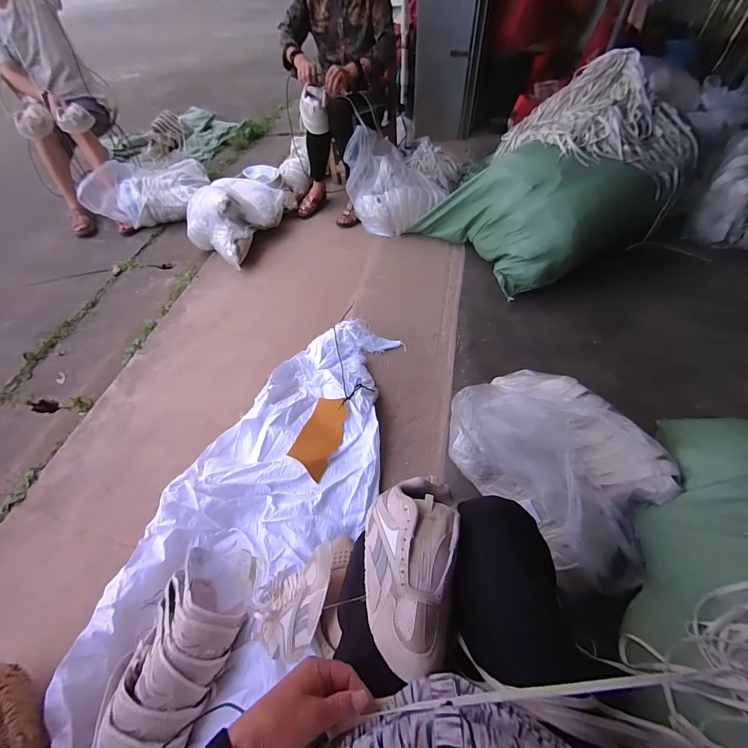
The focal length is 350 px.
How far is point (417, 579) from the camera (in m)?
0.426
